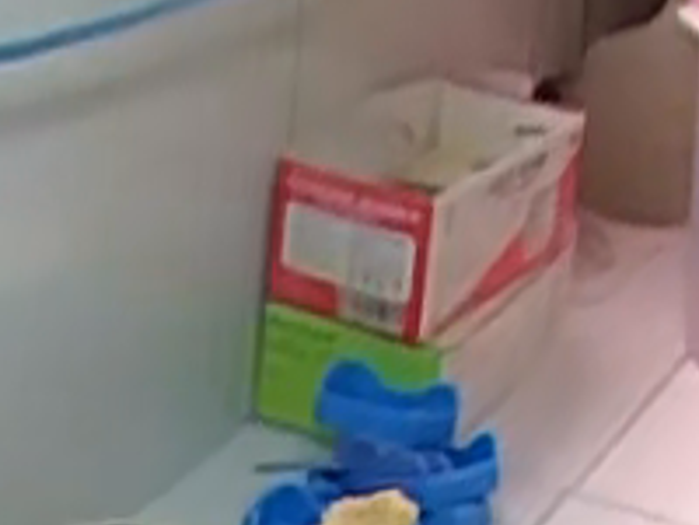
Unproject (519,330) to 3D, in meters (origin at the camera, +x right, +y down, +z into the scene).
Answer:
(0.104, 0.042, 1.315)

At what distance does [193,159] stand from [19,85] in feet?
0.90

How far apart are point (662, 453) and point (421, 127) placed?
0.26m

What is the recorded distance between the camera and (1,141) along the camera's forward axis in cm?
93.1

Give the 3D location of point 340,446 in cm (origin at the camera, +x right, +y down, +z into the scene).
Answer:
(-0.5, 10.0, 115.1)

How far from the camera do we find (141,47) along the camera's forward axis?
95.8 centimetres

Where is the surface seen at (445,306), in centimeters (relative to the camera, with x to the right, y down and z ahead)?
(5.4, 2.4, 119.0)

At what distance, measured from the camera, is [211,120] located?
44.55 inches

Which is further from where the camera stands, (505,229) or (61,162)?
(505,229)

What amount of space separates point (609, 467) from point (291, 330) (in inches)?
8.35

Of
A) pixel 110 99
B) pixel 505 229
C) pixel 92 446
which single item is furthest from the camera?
pixel 505 229

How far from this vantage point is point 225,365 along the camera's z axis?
3.824 ft

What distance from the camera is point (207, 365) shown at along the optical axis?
1158mm

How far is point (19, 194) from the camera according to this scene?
1008mm

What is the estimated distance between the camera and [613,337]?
1419mm

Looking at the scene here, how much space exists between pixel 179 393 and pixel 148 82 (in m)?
0.21

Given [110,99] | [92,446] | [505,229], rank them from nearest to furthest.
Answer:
[110,99] → [92,446] → [505,229]

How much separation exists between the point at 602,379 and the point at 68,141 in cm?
51.6

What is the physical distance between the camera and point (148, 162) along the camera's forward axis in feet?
3.62

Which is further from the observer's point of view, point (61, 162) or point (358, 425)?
point (358, 425)

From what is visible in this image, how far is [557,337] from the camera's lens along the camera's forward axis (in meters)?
1.39

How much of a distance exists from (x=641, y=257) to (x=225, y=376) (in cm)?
40.0
